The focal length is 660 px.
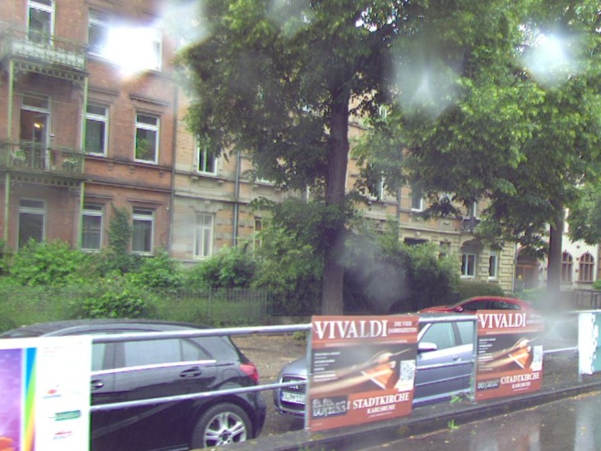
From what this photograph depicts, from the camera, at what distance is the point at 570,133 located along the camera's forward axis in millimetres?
12798

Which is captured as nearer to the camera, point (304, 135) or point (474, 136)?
point (474, 136)

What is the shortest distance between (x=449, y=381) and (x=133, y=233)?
2107 cm

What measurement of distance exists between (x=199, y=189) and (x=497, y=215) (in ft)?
41.5

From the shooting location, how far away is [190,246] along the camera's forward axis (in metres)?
28.2

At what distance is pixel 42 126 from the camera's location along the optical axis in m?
25.4

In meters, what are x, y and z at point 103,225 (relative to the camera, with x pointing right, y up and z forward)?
(-7.57, -0.05, 26.16)

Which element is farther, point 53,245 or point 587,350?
point 53,245

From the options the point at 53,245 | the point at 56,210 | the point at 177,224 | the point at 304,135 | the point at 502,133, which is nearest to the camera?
the point at 502,133

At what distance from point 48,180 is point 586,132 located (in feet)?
60.1

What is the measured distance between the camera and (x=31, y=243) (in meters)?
25.3

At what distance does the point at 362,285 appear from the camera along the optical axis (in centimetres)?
2482

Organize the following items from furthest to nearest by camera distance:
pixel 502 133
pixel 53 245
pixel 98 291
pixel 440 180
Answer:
pixel 53 245 > pixel 98 291 > pixel 440 180 > pixel 502 133

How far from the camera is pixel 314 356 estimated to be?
4.87 m

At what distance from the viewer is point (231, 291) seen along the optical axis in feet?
75.3

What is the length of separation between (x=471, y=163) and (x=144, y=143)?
1811cm

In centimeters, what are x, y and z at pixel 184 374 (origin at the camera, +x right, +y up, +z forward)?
(-106, -134, 611)

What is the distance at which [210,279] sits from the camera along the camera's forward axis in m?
23.7

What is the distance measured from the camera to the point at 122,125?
26.6 metres

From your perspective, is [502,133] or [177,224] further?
[177,224]

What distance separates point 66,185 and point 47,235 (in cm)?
189

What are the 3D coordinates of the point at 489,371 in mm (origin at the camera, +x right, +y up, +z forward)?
(1835, -1356, 6160)

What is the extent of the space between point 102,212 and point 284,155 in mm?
12251
